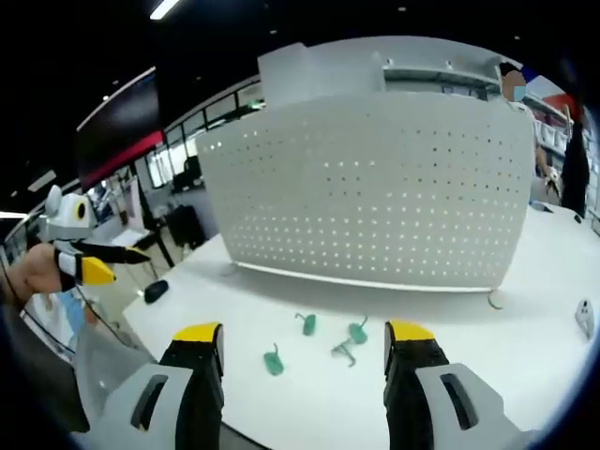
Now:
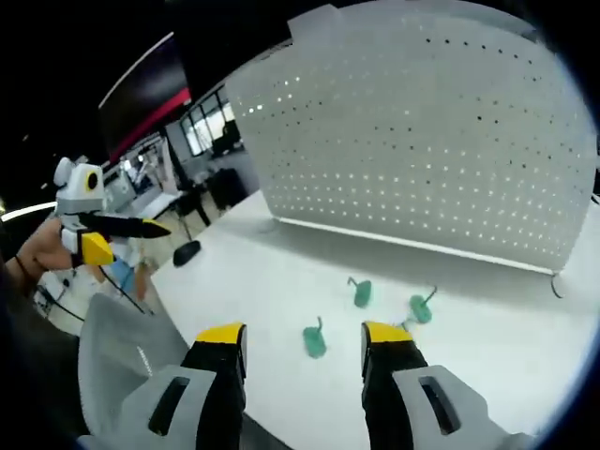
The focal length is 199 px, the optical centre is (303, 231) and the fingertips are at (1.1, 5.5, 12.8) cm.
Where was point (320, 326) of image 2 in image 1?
[276, 351]
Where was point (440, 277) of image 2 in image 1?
[374, 308]
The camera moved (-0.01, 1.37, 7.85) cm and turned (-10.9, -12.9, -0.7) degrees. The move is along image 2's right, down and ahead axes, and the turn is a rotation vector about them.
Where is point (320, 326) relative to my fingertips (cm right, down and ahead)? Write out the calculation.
Same point in image 1: (276, 351)
Lens distortion: too large to triangulate
Depth: about 25.2 cm
Right of the camera: about 2.3 cm
Down from the camera: about 13.1 cm
Offset = (right, down, depth) - fingertips = (2.3, 13.1, 25.2) - (1.1, 5.5, 12.8) = (1.2, 7.6, 12.4) cm
Between the fingers? no
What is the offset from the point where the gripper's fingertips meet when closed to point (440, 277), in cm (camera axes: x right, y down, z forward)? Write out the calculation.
Same point in image 1: (374, 308)
Lens distortion: too large to triangulate
Depth: about 25.2 cm
Right of the camera: about 21.3 cm
Down from the camera: about 7.2 cm
Offset = (right, down, depth) - fingertips = (21.3, 7.2, 25.2) - (1.1, 5.5, 12.8) = (20.2, 1.7, 12.4) cm
Between the fingers? no
